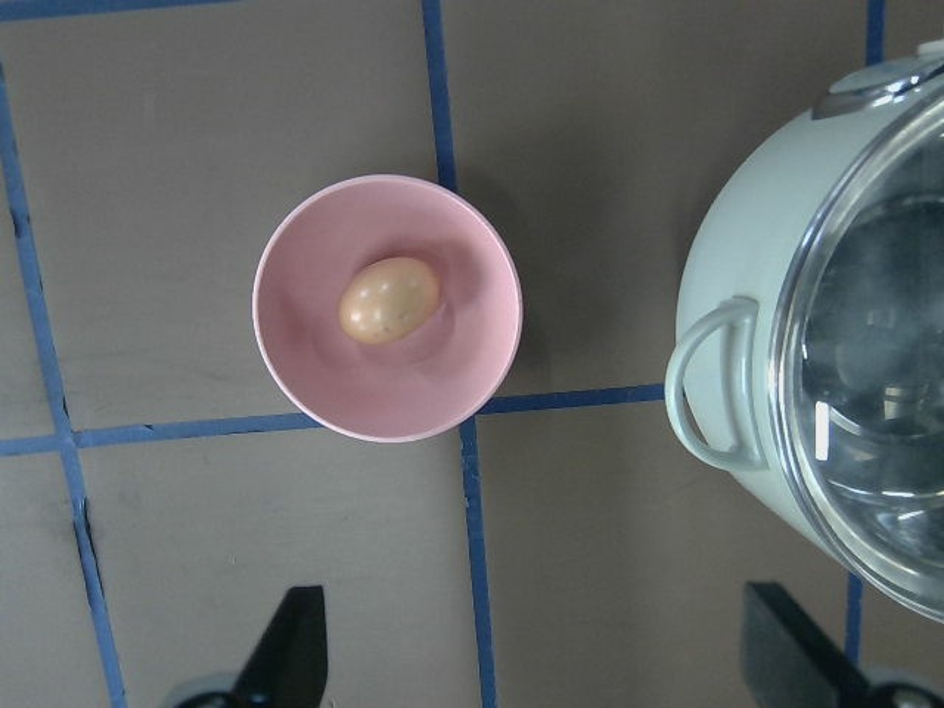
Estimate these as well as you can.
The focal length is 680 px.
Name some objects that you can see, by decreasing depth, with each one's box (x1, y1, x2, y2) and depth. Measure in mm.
- pink bowl: [252, 176, 522, 442]; 382 mm
- beige potato: [338, 257, 440, 344]; 359 mm
- white rice cooker: [665, 43, 944, 621]; 350 mm

